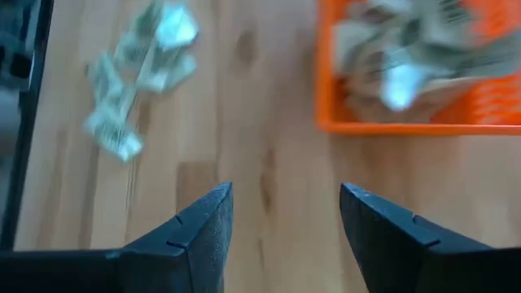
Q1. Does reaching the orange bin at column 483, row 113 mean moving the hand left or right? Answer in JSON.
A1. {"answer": "right"}

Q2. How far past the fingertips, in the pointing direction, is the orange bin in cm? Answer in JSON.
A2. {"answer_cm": 6.7}

